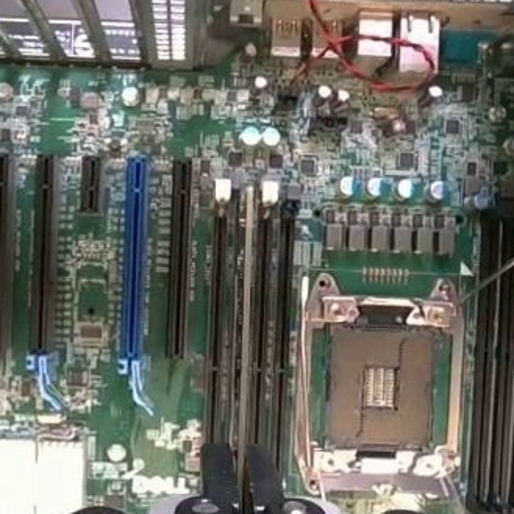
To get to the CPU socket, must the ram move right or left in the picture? right
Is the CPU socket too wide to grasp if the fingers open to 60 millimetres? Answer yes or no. yes
